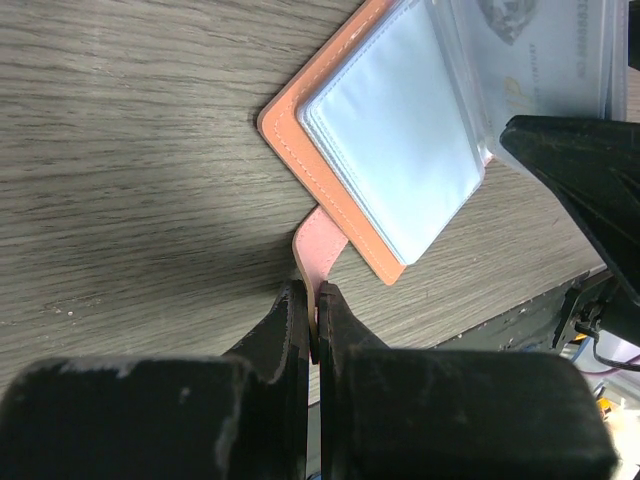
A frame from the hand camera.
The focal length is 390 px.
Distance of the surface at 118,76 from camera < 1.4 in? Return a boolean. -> false
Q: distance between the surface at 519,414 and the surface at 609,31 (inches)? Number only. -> 4.6
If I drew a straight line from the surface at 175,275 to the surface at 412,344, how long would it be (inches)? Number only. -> 6.1
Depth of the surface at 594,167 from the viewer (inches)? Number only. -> 4.7
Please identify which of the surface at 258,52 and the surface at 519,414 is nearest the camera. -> surface at 519,414
